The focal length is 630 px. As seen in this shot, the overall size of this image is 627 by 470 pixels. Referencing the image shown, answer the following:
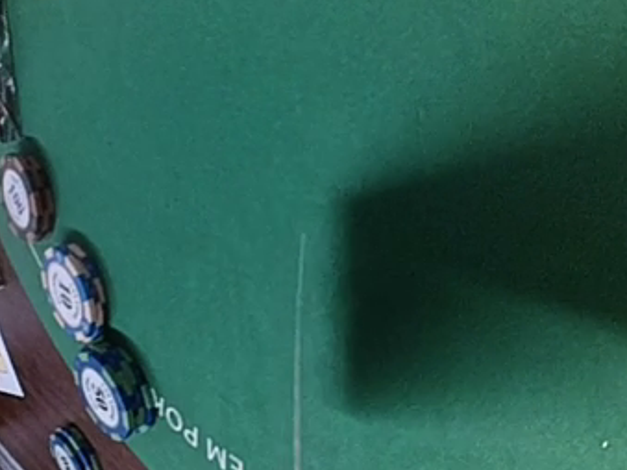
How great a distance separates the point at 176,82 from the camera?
17.2 cm

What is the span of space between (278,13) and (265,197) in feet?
0.154

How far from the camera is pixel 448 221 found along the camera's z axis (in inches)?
5.01

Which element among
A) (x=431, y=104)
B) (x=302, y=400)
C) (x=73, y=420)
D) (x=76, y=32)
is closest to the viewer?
(x=431, y=104)

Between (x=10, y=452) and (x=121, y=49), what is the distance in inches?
15.74

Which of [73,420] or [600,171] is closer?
[600,171]

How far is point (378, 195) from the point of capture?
13.7 centimetres

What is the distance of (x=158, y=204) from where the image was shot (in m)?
0.195

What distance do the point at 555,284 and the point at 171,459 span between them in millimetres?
183

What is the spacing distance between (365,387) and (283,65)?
0.269 feet

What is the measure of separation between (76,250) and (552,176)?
0.189 meters

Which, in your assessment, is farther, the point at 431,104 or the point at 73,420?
the point at 73,420

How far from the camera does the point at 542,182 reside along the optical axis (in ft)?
0.365

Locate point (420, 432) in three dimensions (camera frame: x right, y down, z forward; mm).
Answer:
(27, 48, 148)

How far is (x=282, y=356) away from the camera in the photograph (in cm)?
17.5

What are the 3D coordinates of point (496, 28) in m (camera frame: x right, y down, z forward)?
(0.034, -0.038, 0.108)

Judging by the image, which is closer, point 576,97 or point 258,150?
point 576,97

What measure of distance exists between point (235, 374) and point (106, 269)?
0.073 metres

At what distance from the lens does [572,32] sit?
0.325 ft

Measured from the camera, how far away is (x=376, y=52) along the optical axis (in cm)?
12.7

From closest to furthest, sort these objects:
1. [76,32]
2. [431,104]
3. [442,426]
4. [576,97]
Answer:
[576,97]
[431,104]
[442,426]
[76,32]

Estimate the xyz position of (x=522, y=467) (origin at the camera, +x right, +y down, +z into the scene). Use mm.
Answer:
(48, 52, 130)

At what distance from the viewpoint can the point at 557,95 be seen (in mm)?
104
